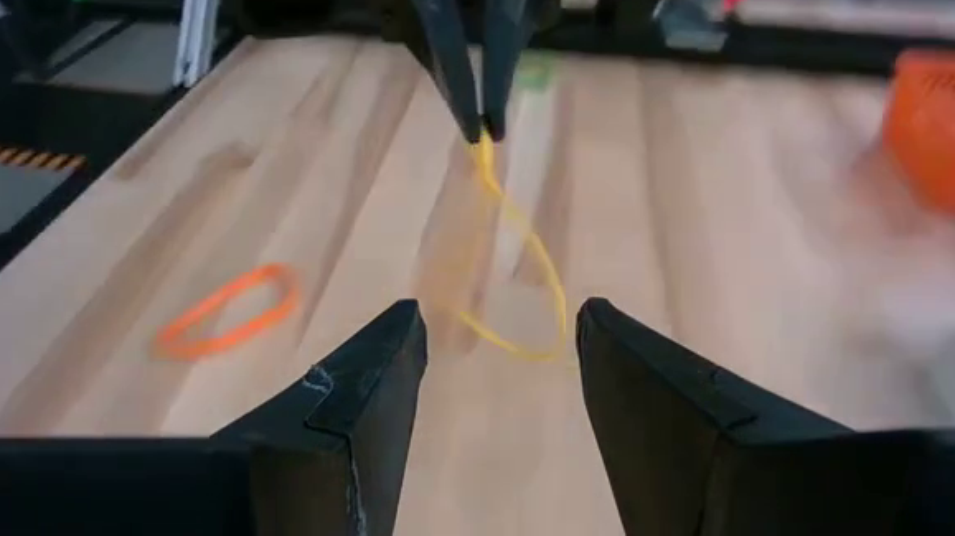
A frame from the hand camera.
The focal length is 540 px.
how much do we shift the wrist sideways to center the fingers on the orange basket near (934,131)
288 mm to the right
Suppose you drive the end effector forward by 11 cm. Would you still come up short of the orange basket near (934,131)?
yes
